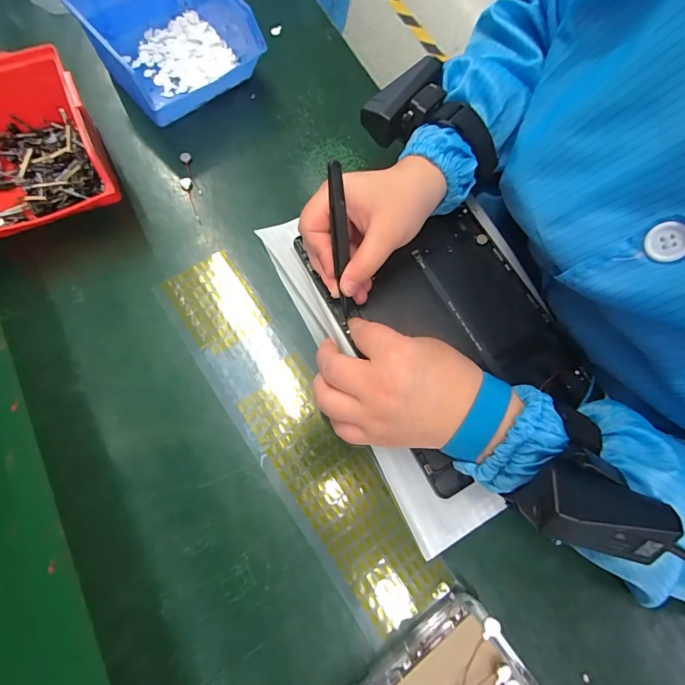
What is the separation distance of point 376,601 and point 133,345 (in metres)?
0.256

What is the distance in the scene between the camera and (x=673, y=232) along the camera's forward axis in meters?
0.194

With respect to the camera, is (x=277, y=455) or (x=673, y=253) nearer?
(x=673, y=253)

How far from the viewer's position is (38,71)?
0.312 m

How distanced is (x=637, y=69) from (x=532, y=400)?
0.179 meters

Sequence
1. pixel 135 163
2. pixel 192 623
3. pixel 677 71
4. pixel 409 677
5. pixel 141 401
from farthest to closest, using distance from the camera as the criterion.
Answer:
pixel 135 163
pixel 141 401
pixel 192 623
pixel 409 677
pixel 677 71

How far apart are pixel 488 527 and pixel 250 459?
0.178 m

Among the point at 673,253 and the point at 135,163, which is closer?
the point at 673,253

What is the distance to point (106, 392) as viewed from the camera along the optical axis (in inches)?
11.36

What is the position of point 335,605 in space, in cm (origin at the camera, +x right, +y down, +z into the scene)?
(-0.5, 17.5, 25.6)

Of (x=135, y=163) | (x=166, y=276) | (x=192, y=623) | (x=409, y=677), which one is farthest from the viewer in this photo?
(x=135, y=163)

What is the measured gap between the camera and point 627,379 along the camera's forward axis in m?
0.269

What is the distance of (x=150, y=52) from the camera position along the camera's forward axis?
38.7 centimetres

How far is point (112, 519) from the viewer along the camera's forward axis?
266 millimetres

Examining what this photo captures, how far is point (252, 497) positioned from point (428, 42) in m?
1.570

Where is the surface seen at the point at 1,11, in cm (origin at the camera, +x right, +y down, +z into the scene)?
(-36.7, -35.7, 41.5)

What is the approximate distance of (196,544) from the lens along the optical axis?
0.265m

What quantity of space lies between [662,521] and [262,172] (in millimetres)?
377

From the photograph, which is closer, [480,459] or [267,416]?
[480,459]

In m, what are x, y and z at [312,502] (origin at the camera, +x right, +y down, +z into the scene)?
(-0.021, 0.114, 0.274)

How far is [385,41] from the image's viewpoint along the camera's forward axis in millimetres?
1281

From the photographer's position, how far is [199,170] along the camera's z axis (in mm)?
353

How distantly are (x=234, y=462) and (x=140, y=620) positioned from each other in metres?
0.110
